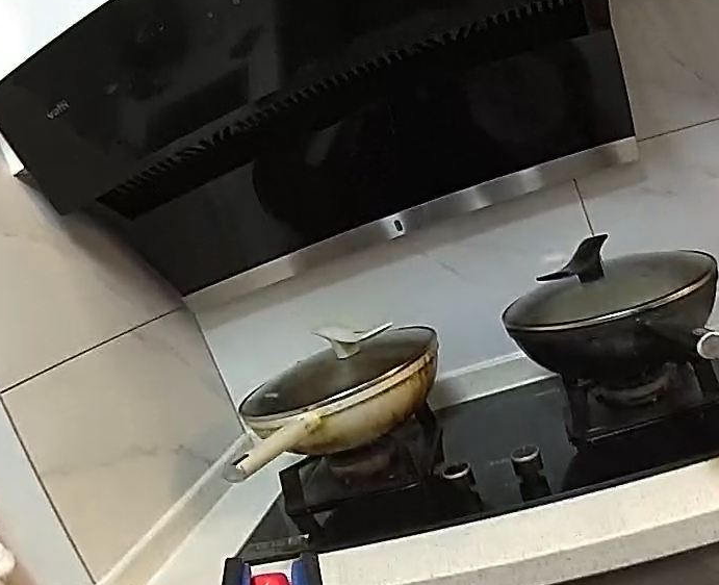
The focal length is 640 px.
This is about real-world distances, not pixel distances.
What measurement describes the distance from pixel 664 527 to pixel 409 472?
417mm

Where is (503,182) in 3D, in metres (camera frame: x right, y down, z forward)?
(0.244, -0.191, 1.075)

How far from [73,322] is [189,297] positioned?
1.029ft

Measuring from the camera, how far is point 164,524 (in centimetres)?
95.6

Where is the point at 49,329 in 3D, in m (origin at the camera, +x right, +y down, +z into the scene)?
(-0.461, 0.043, 0.889)

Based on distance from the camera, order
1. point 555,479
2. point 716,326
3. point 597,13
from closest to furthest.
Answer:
point 555,479 → point 597,13 → point 716,326

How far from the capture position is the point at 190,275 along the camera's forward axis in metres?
1.198

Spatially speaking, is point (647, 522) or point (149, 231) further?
point (149, 231)

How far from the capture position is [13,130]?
2.902 ft

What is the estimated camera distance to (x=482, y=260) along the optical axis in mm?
1170

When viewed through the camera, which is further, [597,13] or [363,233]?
[363,233]

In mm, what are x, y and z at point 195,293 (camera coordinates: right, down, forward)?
(-317, -3, 1231)

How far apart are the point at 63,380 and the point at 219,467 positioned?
392 mm

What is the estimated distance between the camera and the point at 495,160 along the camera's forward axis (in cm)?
104.8

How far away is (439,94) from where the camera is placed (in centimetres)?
97.5

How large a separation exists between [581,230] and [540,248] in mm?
83

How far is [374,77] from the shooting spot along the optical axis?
3.067ft

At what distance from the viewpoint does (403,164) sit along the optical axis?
1056 millimetres

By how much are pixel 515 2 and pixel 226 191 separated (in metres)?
0.566

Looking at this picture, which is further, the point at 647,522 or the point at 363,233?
the point at 363,233

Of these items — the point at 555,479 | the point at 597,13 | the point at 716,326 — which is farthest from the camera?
the point at 716,326

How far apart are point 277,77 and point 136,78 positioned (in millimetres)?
198

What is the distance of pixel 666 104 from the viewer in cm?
104.5
